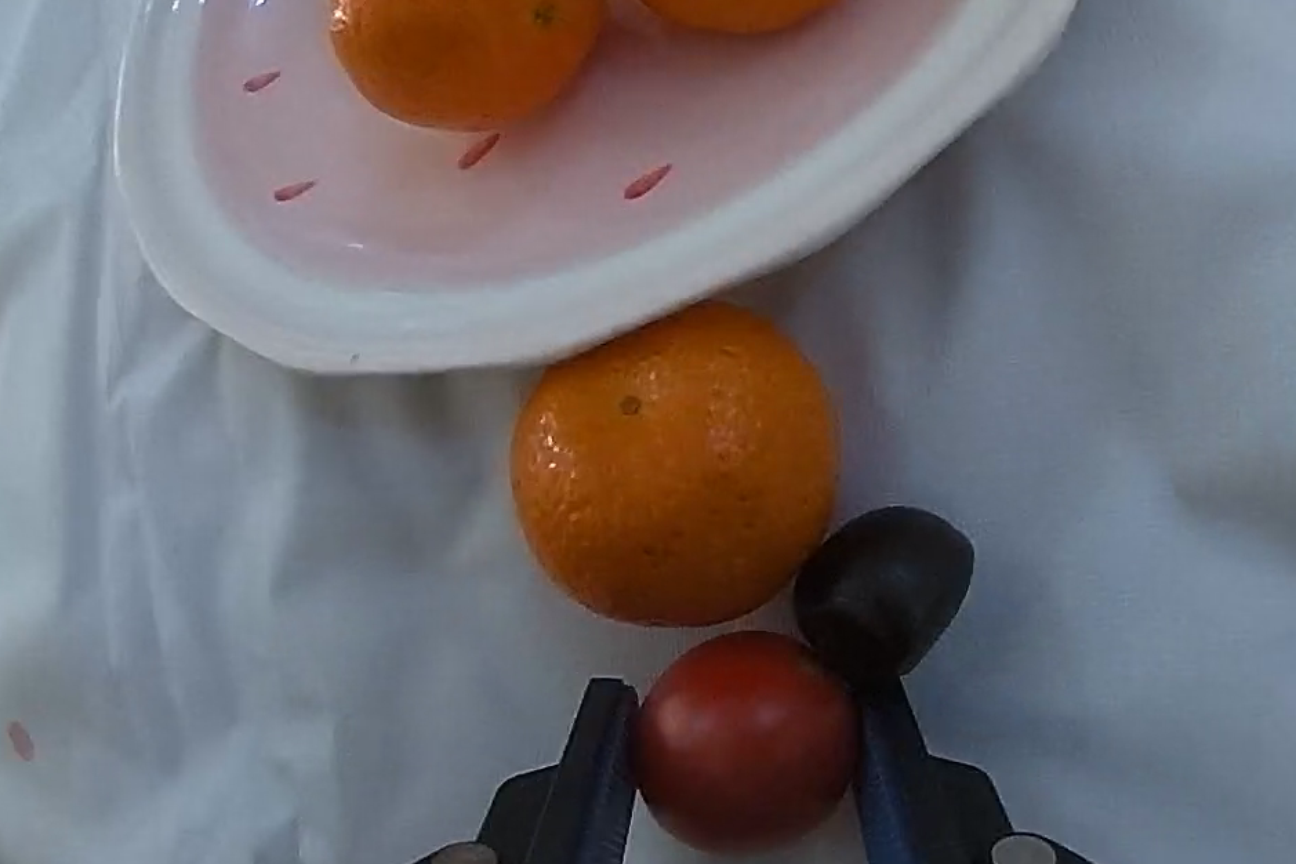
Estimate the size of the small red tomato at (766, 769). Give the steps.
Physical size ≈ 2.9 cm
Edges: (667, 670), (821, 824)
Size in the image = √((821 − 667)² + (824 − 670)²) = 218 px
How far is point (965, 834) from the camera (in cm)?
8.4
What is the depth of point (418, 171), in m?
0.139
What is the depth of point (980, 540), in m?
0.108
